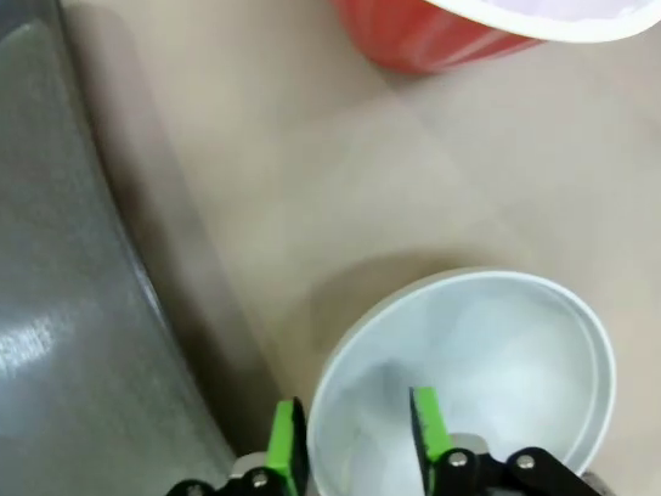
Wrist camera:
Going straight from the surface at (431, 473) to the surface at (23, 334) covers 18.1 centimetres.
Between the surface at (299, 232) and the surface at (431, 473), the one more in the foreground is the surface at (431, 473).
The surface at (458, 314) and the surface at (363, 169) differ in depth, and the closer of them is the surface at (458, 314).
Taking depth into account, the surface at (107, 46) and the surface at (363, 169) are 12.0 centimetres apart.
